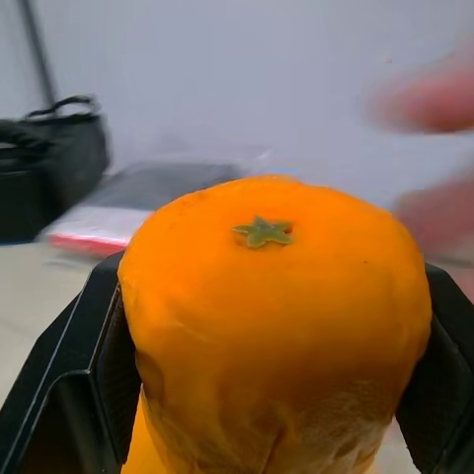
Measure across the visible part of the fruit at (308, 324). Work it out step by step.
Physical size ~ 4.8 cm
Edge pixels: (128, 324), (430, 324)
Size in the image = 430 - 128 = 302 px
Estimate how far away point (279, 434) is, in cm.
6.1
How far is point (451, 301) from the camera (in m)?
0.067
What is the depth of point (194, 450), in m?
0.069
